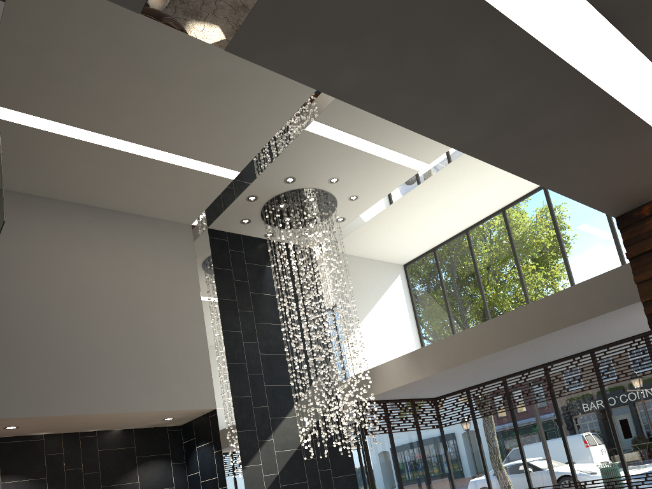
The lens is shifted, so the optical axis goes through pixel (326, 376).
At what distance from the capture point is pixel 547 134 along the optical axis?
2767mm

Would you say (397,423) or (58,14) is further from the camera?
(397,423)

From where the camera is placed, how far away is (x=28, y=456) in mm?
7872

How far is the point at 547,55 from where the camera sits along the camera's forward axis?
7.28 ft

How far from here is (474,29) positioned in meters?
2.02

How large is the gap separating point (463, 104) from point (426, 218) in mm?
8330

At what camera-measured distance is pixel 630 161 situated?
3190mm

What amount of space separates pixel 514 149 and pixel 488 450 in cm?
871

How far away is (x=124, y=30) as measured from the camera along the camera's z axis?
5.35 metres

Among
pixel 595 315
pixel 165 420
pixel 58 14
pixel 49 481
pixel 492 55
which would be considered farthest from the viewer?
pixel 165 420

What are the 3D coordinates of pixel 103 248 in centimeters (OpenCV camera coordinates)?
(-326, -187, 805)

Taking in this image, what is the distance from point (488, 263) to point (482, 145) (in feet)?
27.8

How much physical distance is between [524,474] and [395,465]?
7.90 ft

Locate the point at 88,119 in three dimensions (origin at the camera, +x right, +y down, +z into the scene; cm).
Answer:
(-278, -300, 642)

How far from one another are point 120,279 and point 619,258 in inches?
310

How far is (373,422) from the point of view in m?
10.4

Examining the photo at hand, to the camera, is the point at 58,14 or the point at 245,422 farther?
the point at 245,422

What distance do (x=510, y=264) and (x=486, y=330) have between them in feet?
9.56

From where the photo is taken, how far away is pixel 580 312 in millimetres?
7117

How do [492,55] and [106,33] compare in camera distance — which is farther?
[106,33]

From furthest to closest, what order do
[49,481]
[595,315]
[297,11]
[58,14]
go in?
1. [49,481]
2. [595,315]
3. [58,14]
4. [297,11]

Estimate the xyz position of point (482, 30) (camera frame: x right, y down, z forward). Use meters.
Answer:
(0.58, -1.28, 2.03)

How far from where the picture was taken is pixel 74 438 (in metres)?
8.32
